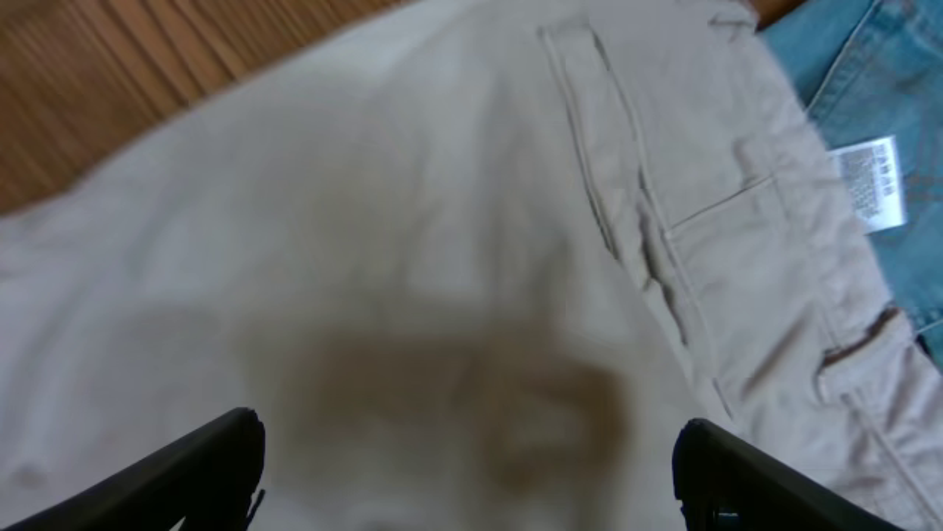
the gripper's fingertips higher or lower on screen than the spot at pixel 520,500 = higher
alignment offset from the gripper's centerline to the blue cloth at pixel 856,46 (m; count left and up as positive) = -0.174, 0.068
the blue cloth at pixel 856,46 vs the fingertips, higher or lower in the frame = higher
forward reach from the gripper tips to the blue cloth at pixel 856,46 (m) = 0.167
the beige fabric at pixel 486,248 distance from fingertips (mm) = 60
